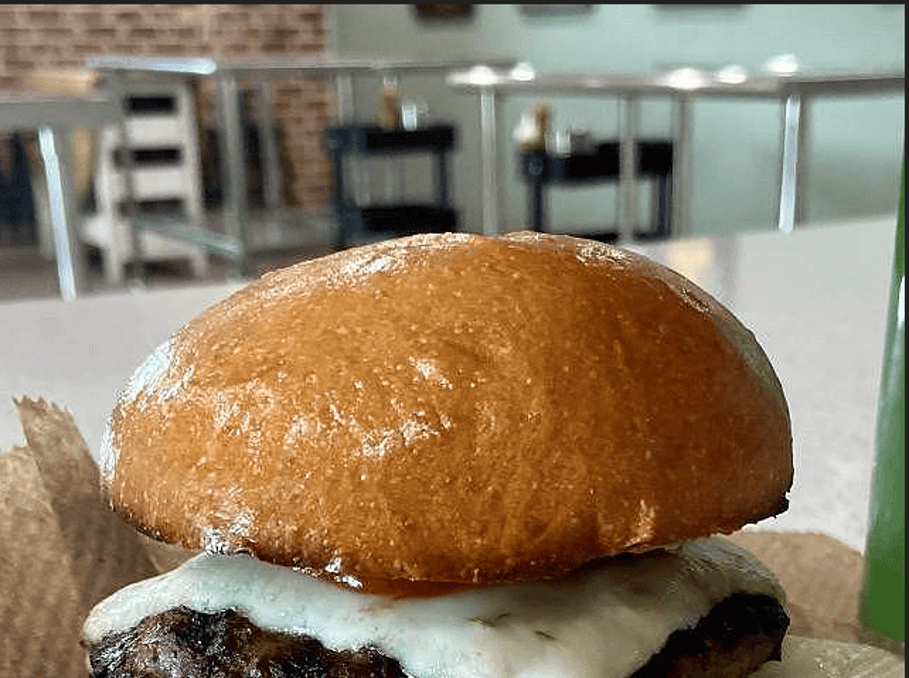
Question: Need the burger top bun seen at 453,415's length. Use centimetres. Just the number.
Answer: 11.3

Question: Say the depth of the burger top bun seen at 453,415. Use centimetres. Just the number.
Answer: 29.9

